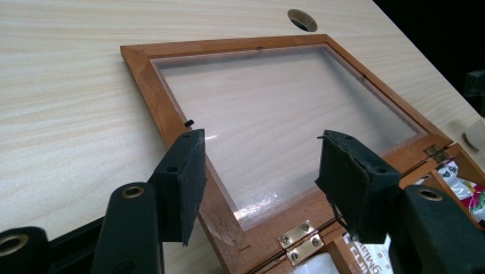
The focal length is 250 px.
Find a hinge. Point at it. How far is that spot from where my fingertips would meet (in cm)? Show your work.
Where the fingertips would meet: pixel (263, 153), depth ≈ 11.4 cm
Hinge: pixel (300, 242), depth ≈ 13.5 cm
Forward = object depth − fingertip depth = 13.5 − 11.4 = 2.1 cm
Right of the fingertips ≈ 2.2 cm
Down from the fingertips ≈ 5.0 cm
Straight-line distance = √(forward² + right² + down²) = √(2.1² + 2.2² + 5.0²) = 5.9 cm
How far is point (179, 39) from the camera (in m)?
0.252
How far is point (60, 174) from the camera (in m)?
0.155
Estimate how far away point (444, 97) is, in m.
0.402
